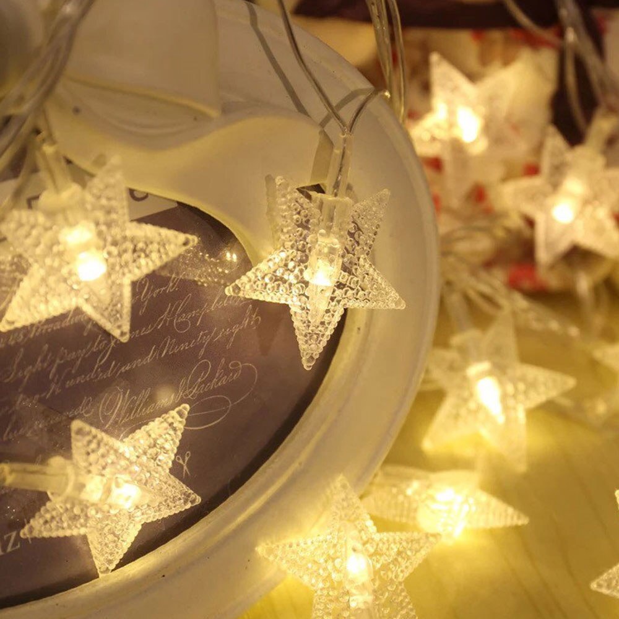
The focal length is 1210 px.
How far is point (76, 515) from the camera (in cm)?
26.0
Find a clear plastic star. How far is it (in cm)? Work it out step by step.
Pixel: (320, 262)
Edges: (303, 364), (335, 197)
Size in pixels = √((335 − 303)² + (364 − 197)²) = 170 px
Actual size ≈ 3.7 cm
Distance = focal length × actual size ÷ size in pixels = 1210 × 3.7 ÷ 170 = 26.3 cm
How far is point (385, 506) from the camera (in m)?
0.31
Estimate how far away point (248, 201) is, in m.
0.26
